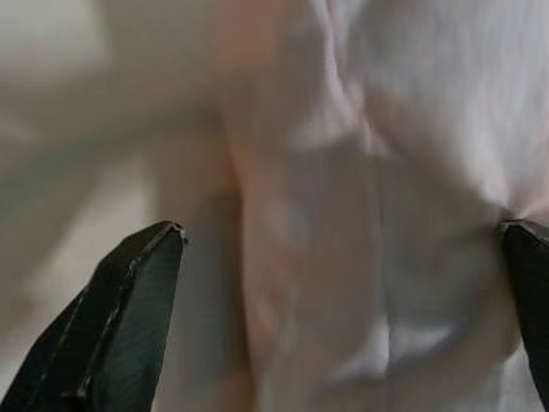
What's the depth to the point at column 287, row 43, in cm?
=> roughly 9.3 cm
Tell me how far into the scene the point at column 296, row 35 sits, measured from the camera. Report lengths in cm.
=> roughly 9.1 cm
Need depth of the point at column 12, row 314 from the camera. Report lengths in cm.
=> roughly 11.8 cm
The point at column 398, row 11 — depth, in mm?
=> roughly 88 mm
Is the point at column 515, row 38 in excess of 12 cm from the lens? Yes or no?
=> no
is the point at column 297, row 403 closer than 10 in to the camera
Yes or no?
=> yes
